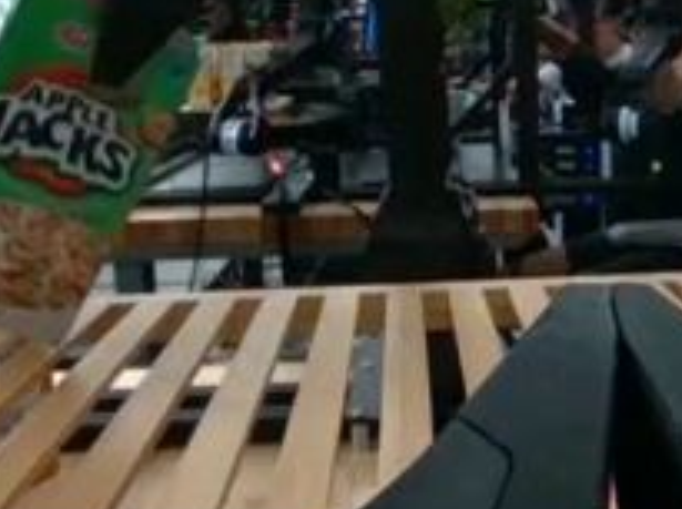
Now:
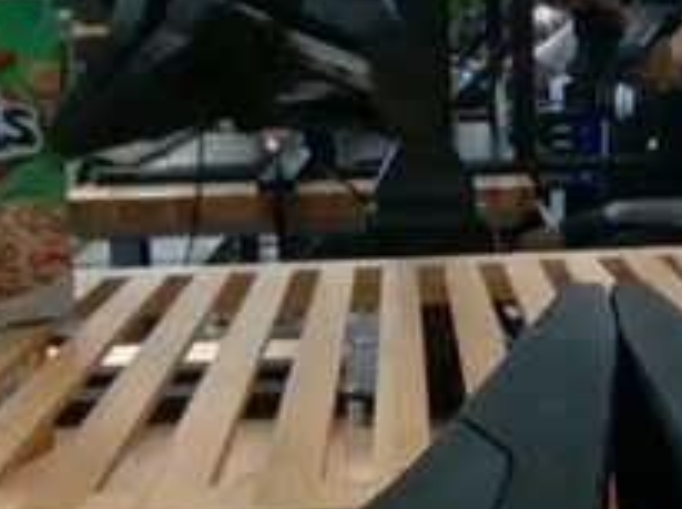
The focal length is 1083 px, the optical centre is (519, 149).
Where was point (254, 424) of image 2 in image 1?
[260, 449]
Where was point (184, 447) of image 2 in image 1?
[190, 474]
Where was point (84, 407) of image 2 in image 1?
[92, 432]
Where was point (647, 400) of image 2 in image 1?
on the gripper
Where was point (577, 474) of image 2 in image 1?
on the gripper
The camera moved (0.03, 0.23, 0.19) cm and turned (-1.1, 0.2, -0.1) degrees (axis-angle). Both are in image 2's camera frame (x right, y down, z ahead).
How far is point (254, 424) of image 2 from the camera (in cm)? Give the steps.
Match in image 1: (260, 449)
Lens distortion: small
Without the rotation = (260, 449) rotated by (1.1, -0.2, 0.1) degrees = (257, 427)
Parallax in x = 257 − 254 = 3 px, too small to triangulate
Depth by eye ≈ 32.9 cm
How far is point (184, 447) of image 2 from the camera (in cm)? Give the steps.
Match in image 1: (190, 474)
Lens distortion: small
Without the rotation = (190, 474) rotated by (1.1, -0.2, 0.1) degrees = (187, 451)
Parallax in y = 451 − 447 = 4 px, too small to triangulate
Depth by eye ≈ 29.1 cm
